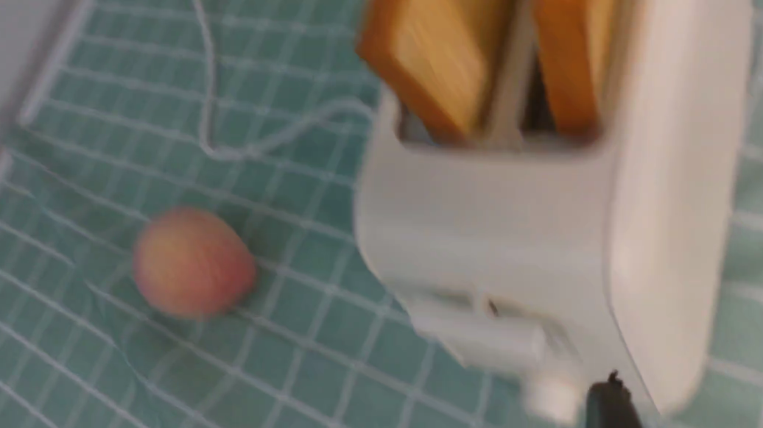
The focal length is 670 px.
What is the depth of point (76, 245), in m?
0.66
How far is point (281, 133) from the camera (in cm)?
57.8
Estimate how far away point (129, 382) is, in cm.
55.9
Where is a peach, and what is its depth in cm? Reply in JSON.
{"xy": [192, 259], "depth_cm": 48.8}
